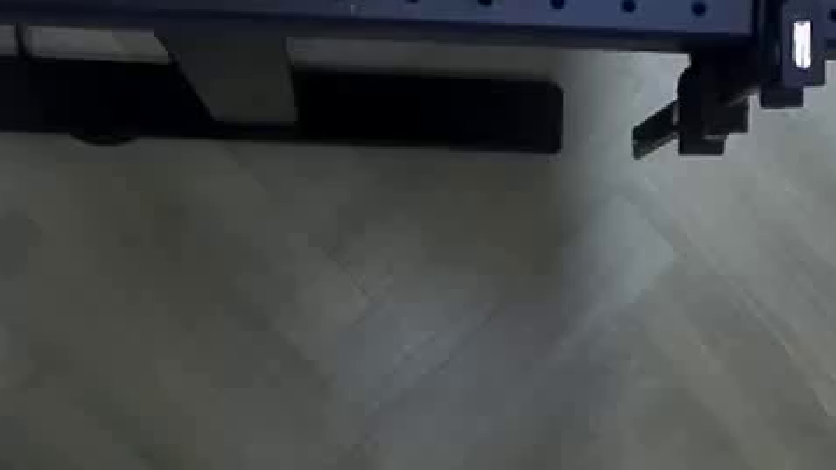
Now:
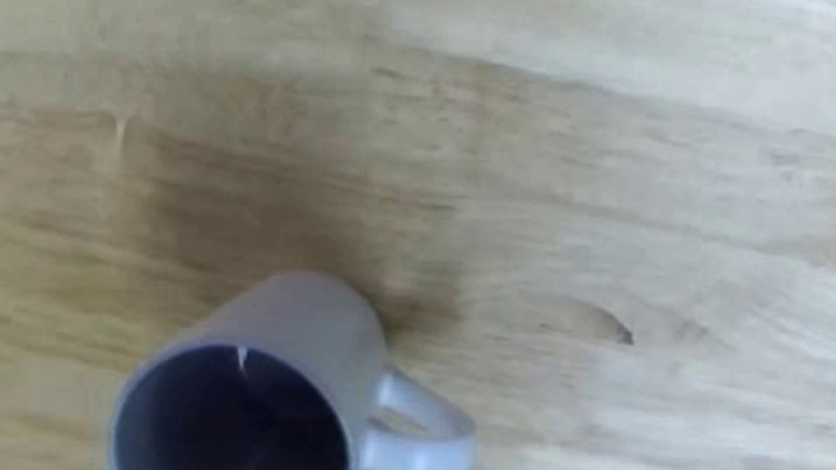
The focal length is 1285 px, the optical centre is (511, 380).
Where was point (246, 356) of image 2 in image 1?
out of view
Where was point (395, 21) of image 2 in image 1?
out of view
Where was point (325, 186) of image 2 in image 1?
out of view
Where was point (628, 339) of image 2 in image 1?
out of view
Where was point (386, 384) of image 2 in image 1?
out of view
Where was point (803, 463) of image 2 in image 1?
out of view
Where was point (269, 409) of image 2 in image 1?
out of view
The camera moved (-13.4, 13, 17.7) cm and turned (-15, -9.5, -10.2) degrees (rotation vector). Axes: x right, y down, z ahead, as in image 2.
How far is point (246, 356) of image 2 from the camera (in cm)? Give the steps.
In image 1: out of view, so can't triangulate
Estimated depth ~ 53.7 cm
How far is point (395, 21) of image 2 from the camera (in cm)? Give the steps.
In image 1: out of view, so can't triangulate
Estimated depth ~ 50.5 cm
